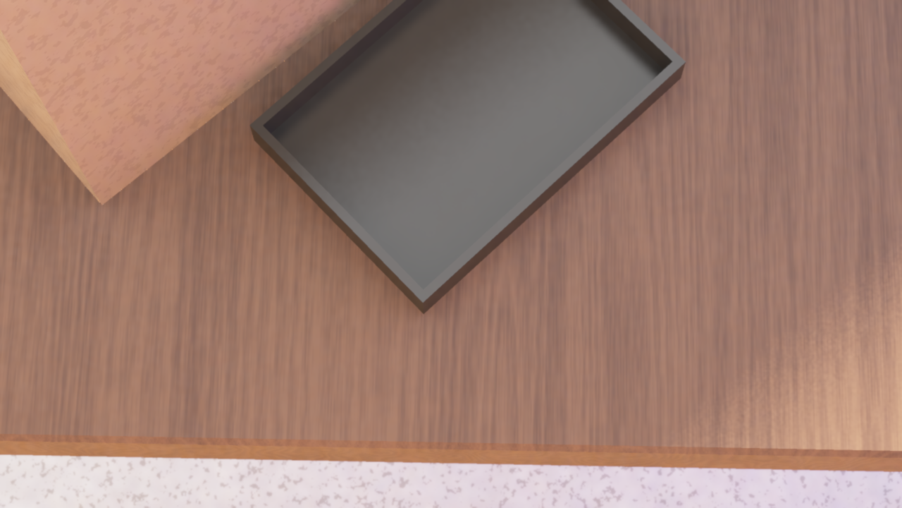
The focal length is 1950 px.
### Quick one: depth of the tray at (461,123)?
662 mm

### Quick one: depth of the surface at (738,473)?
1328 mm

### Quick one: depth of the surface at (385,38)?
671 mm

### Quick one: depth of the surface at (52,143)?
650 mm

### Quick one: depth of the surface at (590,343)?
644 mm

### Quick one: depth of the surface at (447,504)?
1323 mm

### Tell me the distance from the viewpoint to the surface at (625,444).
634 mm

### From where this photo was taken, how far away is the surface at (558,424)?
636 mm

